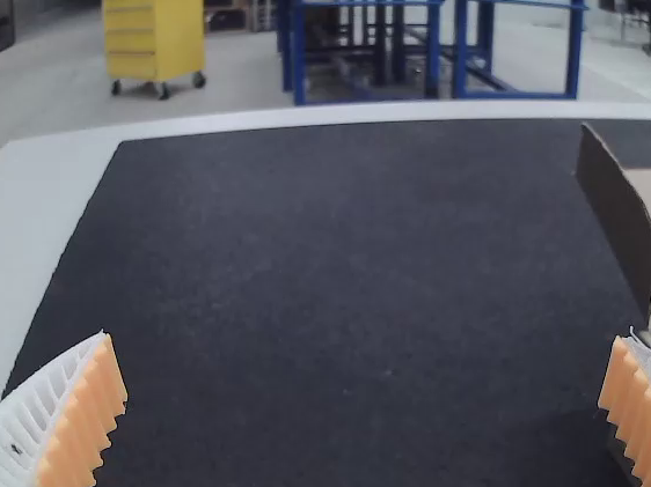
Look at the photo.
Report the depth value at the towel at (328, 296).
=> I don't see any towel in this image.
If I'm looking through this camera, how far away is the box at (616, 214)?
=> 30.7 cm
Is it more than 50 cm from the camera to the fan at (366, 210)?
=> I don't see the fan anywhere in the frame.
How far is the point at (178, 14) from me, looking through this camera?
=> 486.9 cm
